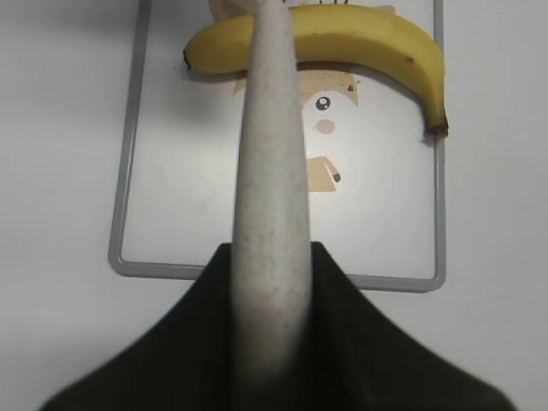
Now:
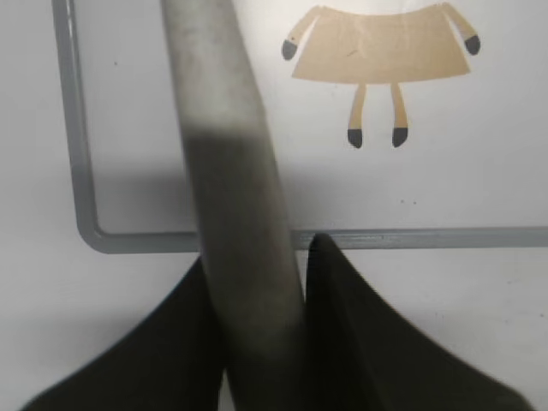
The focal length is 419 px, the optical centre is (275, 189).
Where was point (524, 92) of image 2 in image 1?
[362, 202]
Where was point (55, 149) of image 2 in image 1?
[107, 206]
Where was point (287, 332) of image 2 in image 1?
moved
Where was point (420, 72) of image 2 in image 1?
[312, 187]
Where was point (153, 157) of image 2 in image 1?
[166, 215]
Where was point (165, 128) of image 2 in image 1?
[177, 200]
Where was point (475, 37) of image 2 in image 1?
[338, 174]
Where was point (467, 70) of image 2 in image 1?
[334, 189]
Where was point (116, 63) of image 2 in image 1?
[157, 164]
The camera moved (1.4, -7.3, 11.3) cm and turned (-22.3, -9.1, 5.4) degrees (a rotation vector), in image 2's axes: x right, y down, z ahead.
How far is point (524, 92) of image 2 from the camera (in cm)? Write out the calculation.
Same point in image 1: (362, 202)
Lens distortion: small
Corrected for the turn = (362, 202) rotated by (22.3, 9.1, -5.4) degrees = (437, 15)
Disparity in x = 437 − 524 = -87 px
Pixels from centre = 437 − 275 = 162 px
Depth = (focal length × move right − pixels from centre × move ahead) / disparity = (419 × 1.4 − 162 × 11.3) / (-87) = (586.6 − 1830.6) / (-87) = -1244 / (-87) = 14.3 cm
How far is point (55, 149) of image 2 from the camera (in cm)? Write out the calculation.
Same point in image 1: (107, 206)
Lens distortion: small
Corrected for the turn = (107, 206) rotated by (22.3, 9.1, -5.4) degrees = (169, 53)
Disparity in x = 169 − 55 = 114 px
Pixels from centre = 169 − 275 = -106 px
Depth = (focal length × move right − pixels from centre × move ahead) / disparity = (419 × 1.4 − (-106) × 11.3) / 114 = (586.6 − (-1197.8)) / 114 = 1784.4 / 114 = 15.7 cm
